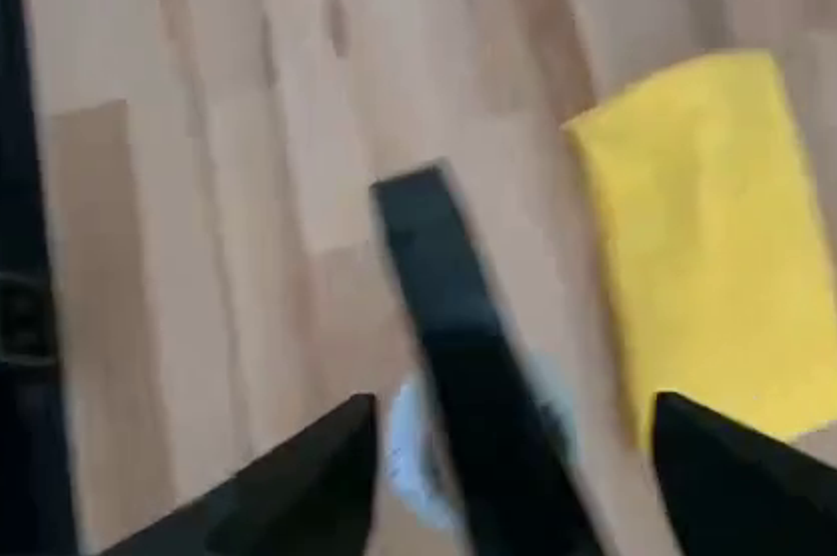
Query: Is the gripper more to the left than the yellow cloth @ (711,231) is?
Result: yes
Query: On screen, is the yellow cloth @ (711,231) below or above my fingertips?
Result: above
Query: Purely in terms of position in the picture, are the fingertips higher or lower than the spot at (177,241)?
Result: lower
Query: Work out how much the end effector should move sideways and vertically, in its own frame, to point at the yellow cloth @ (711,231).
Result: 118 millimetres to the right; 22 millimetres down
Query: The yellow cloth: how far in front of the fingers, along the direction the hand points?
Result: 237 millimetres
